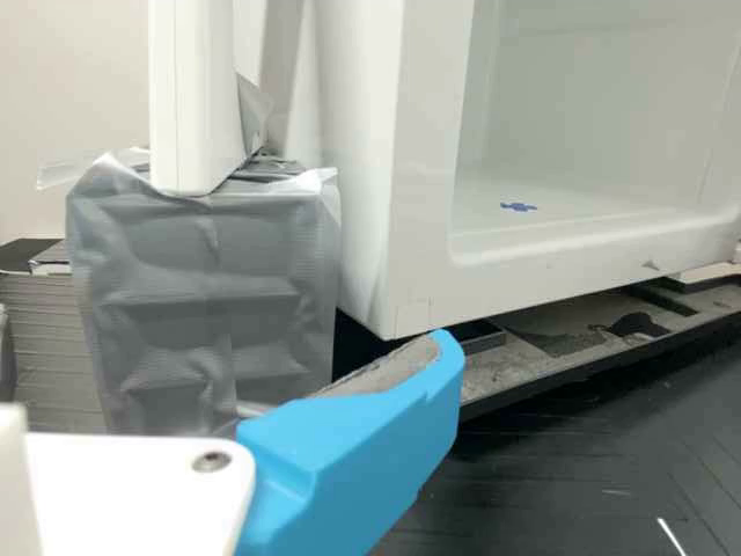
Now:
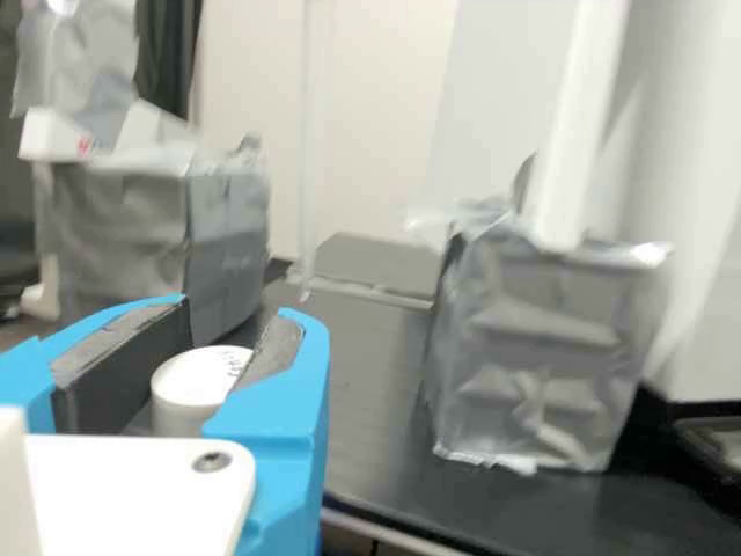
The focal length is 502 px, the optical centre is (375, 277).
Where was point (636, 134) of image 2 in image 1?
[315, 41]
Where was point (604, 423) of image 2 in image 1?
[313, 385]
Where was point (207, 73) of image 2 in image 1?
out of view
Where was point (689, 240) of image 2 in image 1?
[368, 159]
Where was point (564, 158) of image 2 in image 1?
[164, 72]
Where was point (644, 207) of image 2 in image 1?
[333, 128]
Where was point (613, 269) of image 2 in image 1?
[264, 208]
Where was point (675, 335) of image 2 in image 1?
[374, 269]
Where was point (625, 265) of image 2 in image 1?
[282, 201]
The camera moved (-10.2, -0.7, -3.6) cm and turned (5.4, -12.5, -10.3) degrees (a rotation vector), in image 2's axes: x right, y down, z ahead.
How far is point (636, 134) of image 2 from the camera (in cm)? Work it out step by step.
Match in image 1: (315, 41)
Lens distortion: small
Corrected for the turn = (315, 41) rotated by (-5.4, 12.5, 10.3) degrees = (462, 98)
Parallax in x = 462 - 636 = -174 px
Pixels from centre = 462 - 375 = 87 px
Depth = (focal length * move right - pixels from centre * move ahead) / parallax = (502 * (-10.2) - 87 * (-3.6)) / (-174) = (-5120.4 - (-313.2)) / (-174) = -4807.2 / (-174) = 27.6 cm
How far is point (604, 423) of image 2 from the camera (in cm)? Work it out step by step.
Match in image 1: (313, 385)
Lens distortion: small
Corrected for the turn = (313, 385) rotated by (-5.4, 12.5, 10.3) degrees = (399, 431)
Parallax in x = 399 - 604 = -205 px
Pixels from centre = 399 - 375 = 24 px
Depth = (focal length * move right - pixels from centre * move ahead) / parallax = (502 * (-10.2) - 24 * (-3.6)) / (-205) = (-5120.4 - (-86.4)) / (-205) = -5034 / (-205) = 24.6 cm
